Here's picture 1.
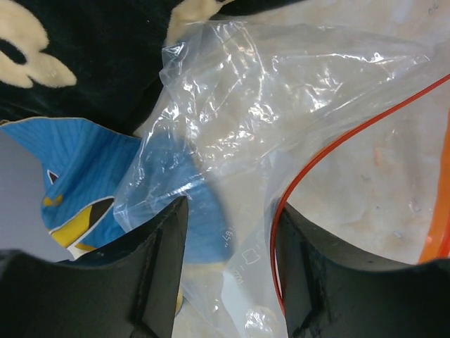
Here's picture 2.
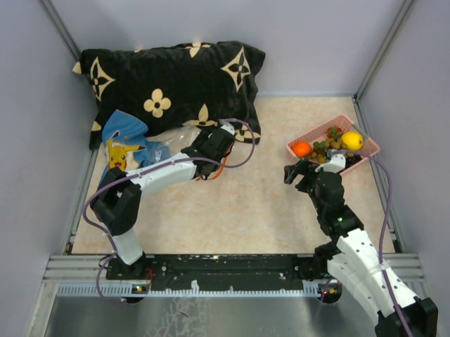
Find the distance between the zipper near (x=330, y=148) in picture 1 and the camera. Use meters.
0.23
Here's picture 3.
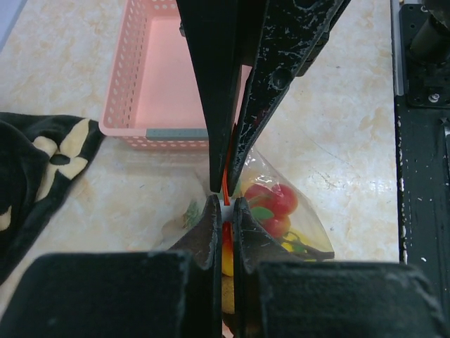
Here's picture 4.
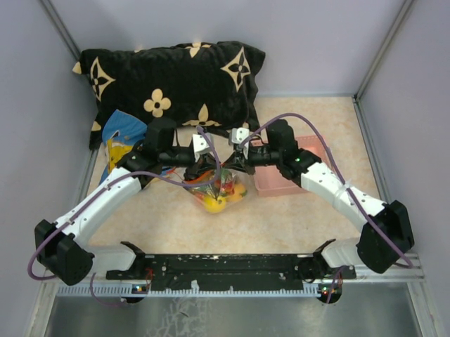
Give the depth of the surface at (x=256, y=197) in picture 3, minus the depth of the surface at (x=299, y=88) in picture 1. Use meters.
-0.06
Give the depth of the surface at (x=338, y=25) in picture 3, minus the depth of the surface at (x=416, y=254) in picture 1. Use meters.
0.28
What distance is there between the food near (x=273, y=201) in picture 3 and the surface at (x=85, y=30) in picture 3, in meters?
0.53
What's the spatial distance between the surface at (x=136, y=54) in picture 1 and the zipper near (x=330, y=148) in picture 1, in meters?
0.19
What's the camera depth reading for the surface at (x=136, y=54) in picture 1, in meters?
0.25
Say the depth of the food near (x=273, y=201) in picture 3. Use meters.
0.19
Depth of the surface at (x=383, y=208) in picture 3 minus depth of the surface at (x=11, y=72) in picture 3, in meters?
-0.13
